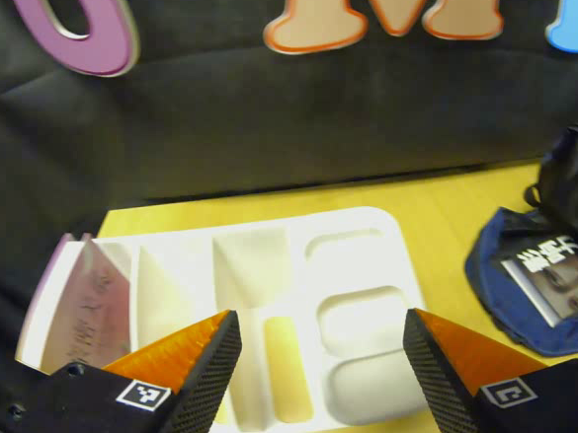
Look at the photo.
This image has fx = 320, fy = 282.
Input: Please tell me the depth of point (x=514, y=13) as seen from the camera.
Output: 26.6 cm
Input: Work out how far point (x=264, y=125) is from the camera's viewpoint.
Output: 42.1 cm
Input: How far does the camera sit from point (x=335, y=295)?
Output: 29.0 cm
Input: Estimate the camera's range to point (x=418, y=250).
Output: 50.8 cm
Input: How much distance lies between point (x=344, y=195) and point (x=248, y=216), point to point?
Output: 18.6 cm
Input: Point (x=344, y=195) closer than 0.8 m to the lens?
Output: yes
